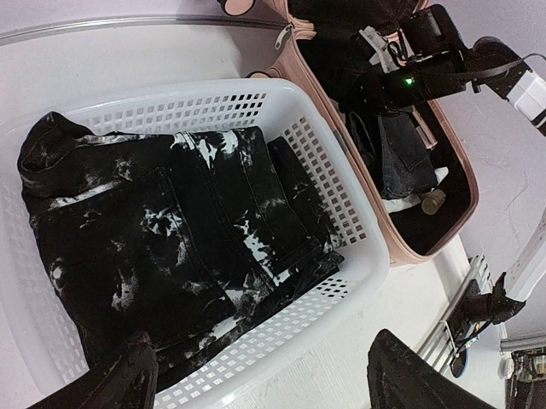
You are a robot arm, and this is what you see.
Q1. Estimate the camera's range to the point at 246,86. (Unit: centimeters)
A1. Roughly 30.2 centimeters

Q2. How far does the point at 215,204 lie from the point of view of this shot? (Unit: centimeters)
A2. Roughly 28.6 centimeters

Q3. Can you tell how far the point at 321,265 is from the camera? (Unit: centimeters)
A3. Roughly 30.6 centimeters

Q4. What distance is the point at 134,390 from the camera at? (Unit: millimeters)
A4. Roughly 76 millimeters

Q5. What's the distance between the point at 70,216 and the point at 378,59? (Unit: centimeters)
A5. Roughly 43.3 centimeters

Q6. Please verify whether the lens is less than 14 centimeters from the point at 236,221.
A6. No

